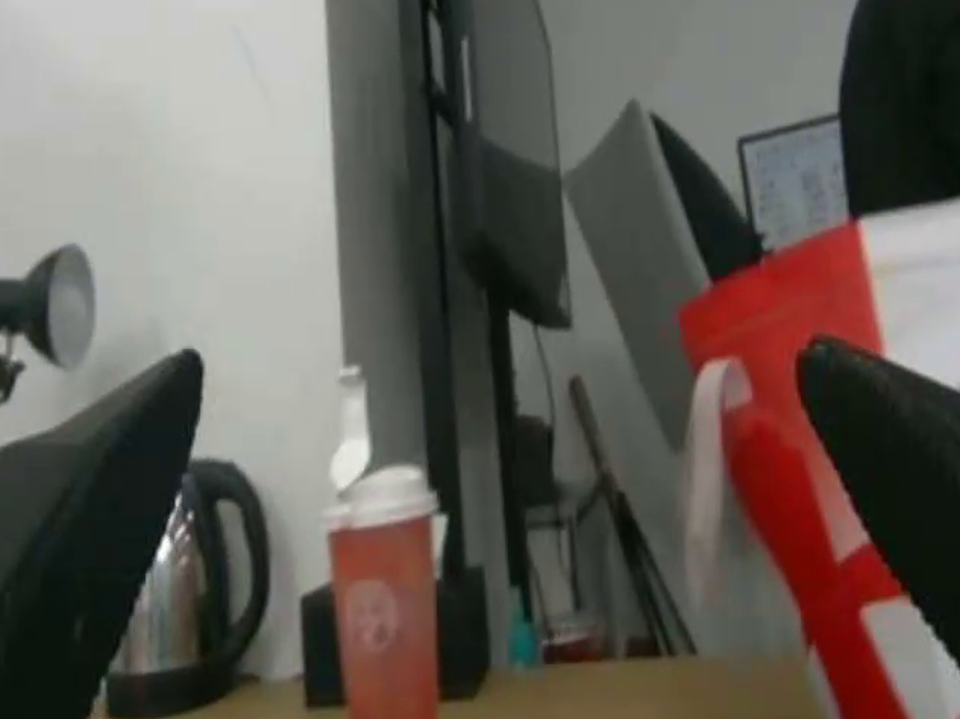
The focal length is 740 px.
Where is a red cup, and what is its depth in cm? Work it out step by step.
Pixel: (384, 521)
Endpoints: (340, 647), (435, 645)
Apparent size = √((435 - 340)² + (647 - 645)²) = 95 px
Actual size ≈ 6.9 cm
Distance from the camera = focal length × actual size / apparent size = 740 × 6.9 / 95 = 53.7 cm
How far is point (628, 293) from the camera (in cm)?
204.9
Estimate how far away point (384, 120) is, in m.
1.237
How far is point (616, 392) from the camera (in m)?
3.206
